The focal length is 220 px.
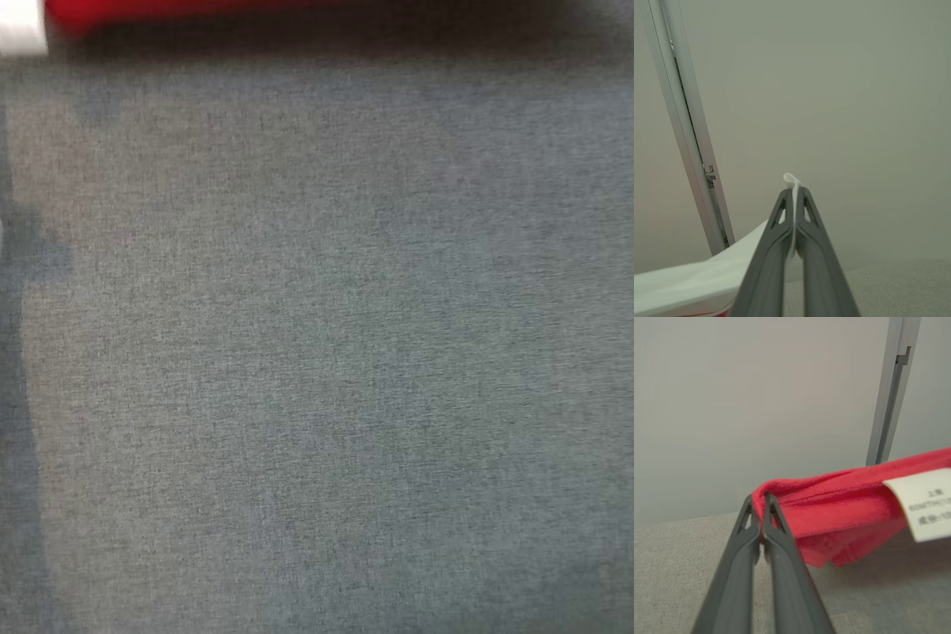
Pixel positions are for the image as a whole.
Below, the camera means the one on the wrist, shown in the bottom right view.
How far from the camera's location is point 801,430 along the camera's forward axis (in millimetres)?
489

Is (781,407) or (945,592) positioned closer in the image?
(945,592)

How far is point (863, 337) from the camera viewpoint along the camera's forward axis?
430mm

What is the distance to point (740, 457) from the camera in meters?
0.485

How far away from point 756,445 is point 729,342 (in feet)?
0.659

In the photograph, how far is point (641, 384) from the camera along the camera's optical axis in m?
0.371

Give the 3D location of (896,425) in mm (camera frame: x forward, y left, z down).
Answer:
(549, -248, -119)

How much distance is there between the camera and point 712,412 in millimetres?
426

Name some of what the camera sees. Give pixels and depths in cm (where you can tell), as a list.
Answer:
- pale metal post (891, 392): 50.5 cm
- soft red cloth garment (858, 506)
- plain wall (660, 405): 39.6 cm
- white rectangular label (939, 504)

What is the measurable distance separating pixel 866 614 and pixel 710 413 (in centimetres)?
41.5

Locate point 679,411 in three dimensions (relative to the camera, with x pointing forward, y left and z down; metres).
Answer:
(0.409, 0.223, -0.130)

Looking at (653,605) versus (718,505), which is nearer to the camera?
(653,605)

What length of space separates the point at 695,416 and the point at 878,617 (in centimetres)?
43.3

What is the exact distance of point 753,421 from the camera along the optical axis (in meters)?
0.455

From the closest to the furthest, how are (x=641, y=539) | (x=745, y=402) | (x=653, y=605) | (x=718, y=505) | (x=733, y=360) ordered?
(x=653, y=605) → (x=641, y=539) → (x=733, y=360) → (x=745, y=402) → (x=718, y=505)

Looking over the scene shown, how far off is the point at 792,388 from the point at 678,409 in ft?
0.757

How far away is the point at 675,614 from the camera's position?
15.6cm

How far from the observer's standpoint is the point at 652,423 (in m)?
0.406
